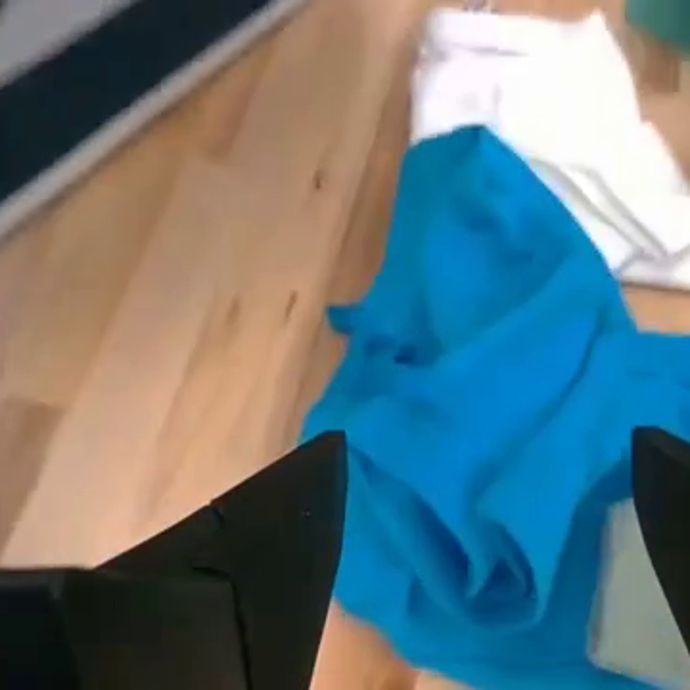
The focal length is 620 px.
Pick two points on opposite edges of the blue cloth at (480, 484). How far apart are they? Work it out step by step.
Actual size ≈ 17.4 cm
Edge pixels: (378, 625), (620, 294)
Size in pixels = sqrt((620 - 378)^2 + (625 - 294)^2) = 410 px
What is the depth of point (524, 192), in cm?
29.0
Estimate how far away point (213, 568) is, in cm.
6.1
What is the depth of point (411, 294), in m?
0.28
